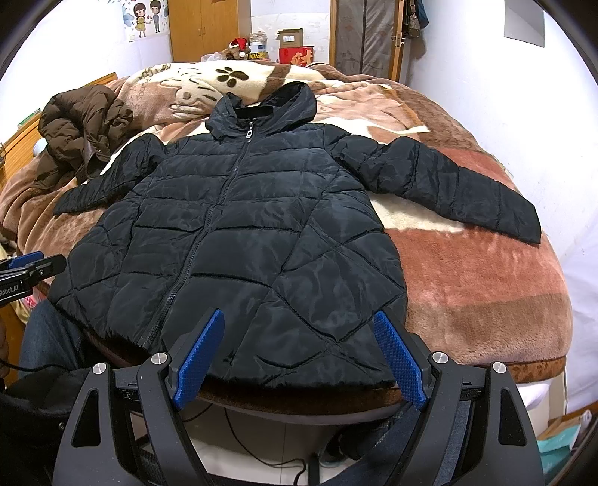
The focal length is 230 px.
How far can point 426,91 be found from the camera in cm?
167.5

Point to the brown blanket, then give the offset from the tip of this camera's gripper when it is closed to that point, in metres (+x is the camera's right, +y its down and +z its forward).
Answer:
(467, 291), offset (0.231, 0.018, 0.119)

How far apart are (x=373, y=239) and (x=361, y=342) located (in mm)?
129

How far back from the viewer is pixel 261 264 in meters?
0.25

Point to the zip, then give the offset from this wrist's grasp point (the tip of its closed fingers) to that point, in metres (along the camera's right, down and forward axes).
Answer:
(209, 224), offset (-0.131, -0.077, 0.189)

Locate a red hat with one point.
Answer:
[239, 43]

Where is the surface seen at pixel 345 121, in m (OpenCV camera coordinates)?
(0.145, -0.393, 0.605)

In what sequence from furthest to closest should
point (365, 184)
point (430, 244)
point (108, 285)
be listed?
point (365, 184), point (430, 244), point (108, 285)

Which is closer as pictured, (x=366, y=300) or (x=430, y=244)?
(x=366, y=300)

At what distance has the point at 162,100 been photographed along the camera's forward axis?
1.975 ft

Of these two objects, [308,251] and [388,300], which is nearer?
[388,300]

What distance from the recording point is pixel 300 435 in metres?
0.48

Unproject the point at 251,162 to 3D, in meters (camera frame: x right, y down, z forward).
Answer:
(-0.091, -0.176, 0.426)

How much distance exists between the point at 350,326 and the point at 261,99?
89.4cm

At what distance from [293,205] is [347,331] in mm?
191

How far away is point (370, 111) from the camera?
692mm

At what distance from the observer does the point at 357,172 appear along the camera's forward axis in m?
0.38

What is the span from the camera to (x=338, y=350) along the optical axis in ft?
0.60

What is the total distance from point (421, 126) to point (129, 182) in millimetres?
808

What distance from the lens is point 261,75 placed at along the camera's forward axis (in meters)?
0.71
